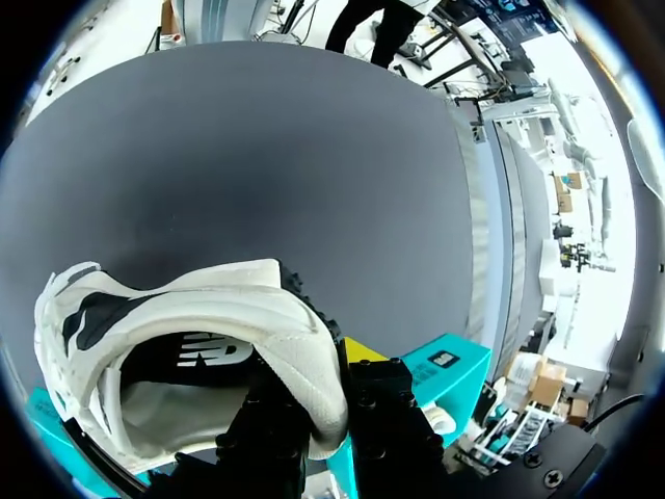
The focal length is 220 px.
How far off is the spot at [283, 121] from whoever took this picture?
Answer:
Roughly 291 mm.
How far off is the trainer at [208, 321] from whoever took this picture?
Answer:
Roughly 68 mm.
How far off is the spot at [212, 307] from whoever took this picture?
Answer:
Roughly 73 mm.
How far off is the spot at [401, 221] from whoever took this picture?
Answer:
Roughly 392 mm.
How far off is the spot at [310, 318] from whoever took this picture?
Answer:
Roughly 87 mm.
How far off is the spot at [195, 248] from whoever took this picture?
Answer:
Roughly 252 mm.
